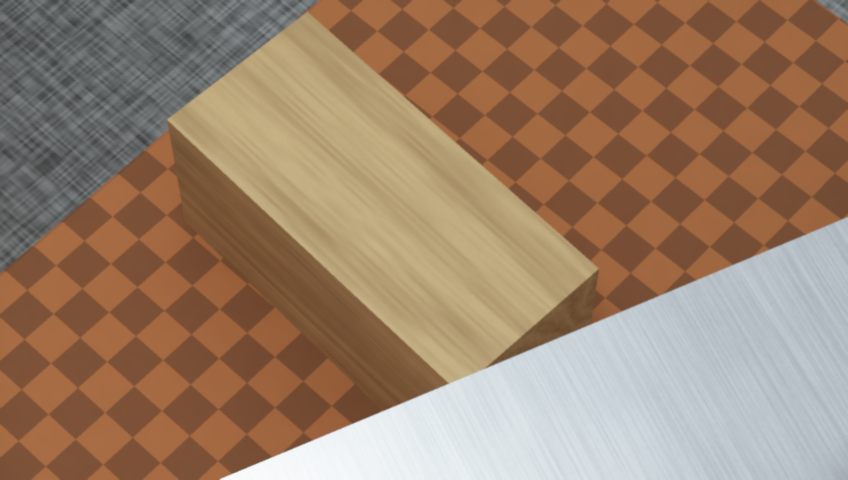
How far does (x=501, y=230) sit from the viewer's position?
2.221 feet

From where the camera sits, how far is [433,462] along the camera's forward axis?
48.8 centimetres

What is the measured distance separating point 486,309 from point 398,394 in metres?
0.048

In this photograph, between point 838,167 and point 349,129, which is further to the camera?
point 838,167

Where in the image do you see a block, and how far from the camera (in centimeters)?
[369, 221], 67.8 centimeters

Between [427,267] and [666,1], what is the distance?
17.5 centimetres

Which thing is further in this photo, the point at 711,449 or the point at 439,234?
the point at 439,234

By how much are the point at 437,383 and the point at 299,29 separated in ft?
0.417

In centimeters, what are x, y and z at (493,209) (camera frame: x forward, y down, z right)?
(68.1, -0.9, 2.1)

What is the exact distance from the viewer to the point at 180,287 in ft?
2.423

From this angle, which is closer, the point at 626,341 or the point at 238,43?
the point at 626,341

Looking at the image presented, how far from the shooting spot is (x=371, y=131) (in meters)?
0.694

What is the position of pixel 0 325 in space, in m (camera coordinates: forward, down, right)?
(0.731, 0.027, -0.136)

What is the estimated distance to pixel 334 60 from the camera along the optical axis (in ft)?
2.318

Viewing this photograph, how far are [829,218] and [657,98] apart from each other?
72 millimetres

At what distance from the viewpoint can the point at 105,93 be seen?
74.93 inches

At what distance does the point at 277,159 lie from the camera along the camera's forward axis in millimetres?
689

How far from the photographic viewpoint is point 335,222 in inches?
26.70
